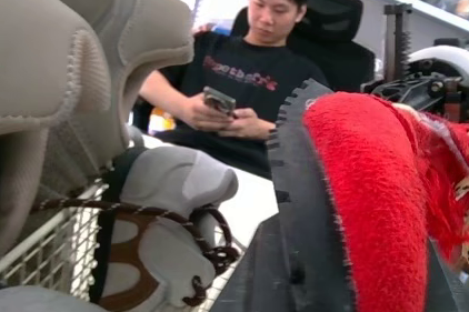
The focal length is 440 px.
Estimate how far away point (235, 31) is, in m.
1.414
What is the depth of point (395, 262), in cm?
6.1
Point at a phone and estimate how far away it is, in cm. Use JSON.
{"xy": [216, 100], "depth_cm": 104.4}
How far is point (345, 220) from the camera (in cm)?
6.5
